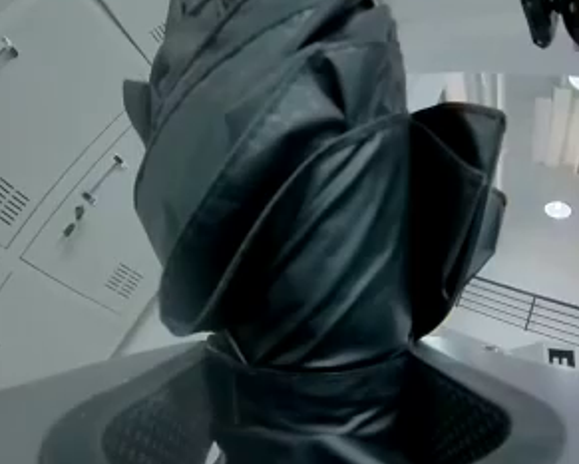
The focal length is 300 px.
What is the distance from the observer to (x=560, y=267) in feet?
15.706

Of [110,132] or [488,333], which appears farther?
[488,333]

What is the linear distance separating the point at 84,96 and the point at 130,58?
117mm

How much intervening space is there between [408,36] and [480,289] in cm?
618.2

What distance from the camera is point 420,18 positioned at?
1.389 meters

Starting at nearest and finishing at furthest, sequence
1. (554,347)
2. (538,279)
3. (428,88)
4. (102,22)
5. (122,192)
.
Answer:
1. (554,347)
2. (102,22)
3. (122,192)
4. (428,88)
5. (538,279)

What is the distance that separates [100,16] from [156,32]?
118 millimetres

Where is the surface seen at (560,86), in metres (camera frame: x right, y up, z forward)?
(3.704, 1.932, 2.917)

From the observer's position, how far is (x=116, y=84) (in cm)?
49.9

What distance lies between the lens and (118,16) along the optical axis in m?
0.452

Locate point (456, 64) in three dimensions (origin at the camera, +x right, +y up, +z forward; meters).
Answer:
(0.875, 0.871, 1.296)

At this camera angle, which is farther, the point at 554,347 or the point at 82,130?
the point at 82,130

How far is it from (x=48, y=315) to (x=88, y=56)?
51.4cm

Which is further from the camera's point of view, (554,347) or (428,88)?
(428,88)

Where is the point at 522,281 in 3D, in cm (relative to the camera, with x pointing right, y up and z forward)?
(483.0, -113.7, 526.9)

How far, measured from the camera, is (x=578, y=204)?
422.1 cm

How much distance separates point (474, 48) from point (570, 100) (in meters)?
3.606

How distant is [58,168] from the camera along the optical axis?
0.474m

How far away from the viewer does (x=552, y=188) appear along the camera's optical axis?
4.369m

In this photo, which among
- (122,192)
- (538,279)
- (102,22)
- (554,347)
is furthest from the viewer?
(538,279)

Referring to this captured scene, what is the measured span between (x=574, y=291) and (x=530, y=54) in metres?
6.016

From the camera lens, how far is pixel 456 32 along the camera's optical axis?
1.175m

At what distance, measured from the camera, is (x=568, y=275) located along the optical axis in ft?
15.221
